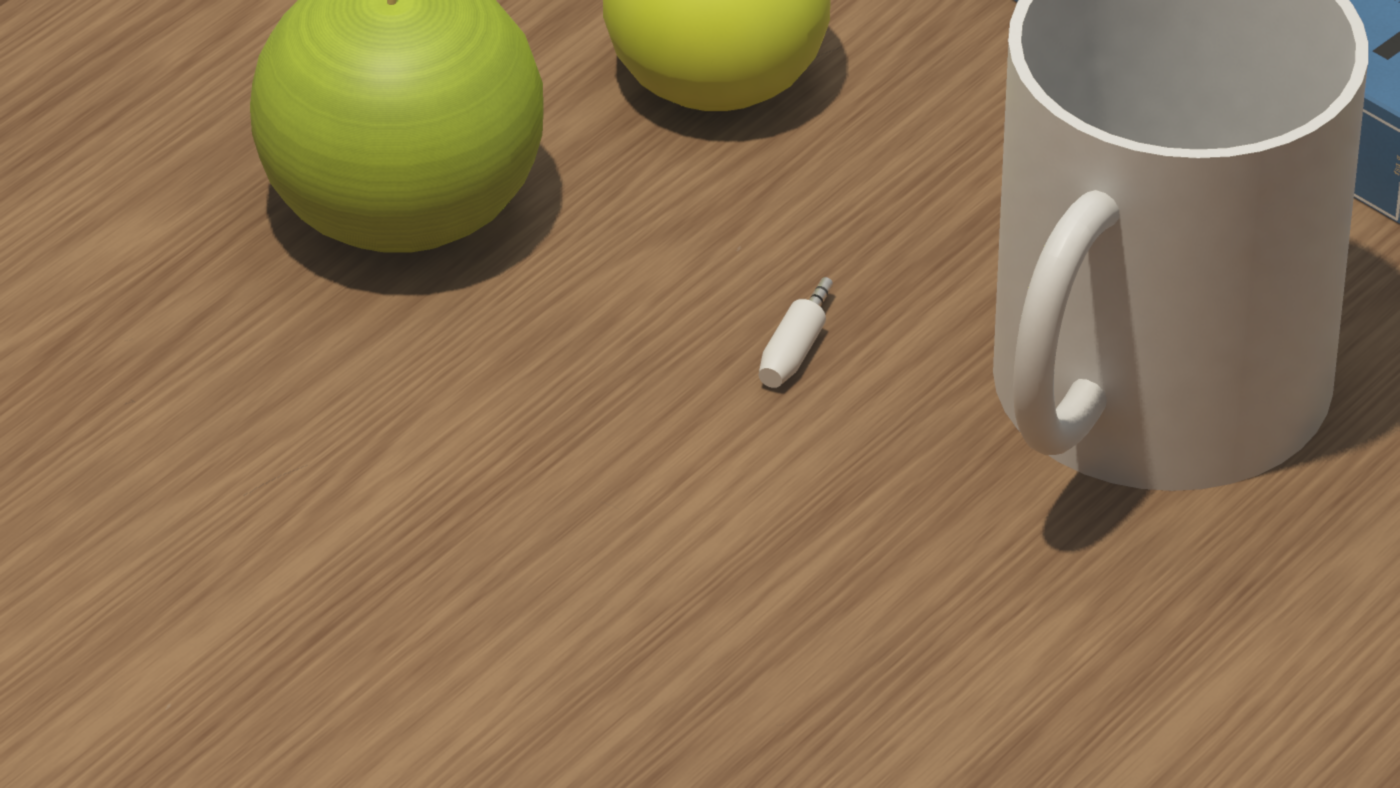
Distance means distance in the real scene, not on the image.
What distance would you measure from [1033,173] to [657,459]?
12.7 cm

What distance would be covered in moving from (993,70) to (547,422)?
186 mm

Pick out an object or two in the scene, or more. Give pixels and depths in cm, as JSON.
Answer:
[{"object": "plug", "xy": [794, 337], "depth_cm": 137.4}]

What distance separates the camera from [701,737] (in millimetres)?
1282

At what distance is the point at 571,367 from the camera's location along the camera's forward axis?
1380mm

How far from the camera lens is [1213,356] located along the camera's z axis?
1315 millimetres

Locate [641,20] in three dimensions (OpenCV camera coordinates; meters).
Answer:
(-0.016, -0.100, 1.424)

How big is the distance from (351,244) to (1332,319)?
0.843 ft

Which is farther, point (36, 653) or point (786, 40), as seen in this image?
point (786, 40)

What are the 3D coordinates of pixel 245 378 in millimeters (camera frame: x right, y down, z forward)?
(-117, -4, 1377)

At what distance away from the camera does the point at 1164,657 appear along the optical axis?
130.2cm

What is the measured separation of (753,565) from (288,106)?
17.4 cm

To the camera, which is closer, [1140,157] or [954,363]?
[1140,157]

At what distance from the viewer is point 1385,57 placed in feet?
4.64

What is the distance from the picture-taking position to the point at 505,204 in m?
1.40

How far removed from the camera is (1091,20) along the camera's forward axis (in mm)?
1344

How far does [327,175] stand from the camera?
1.37 metres
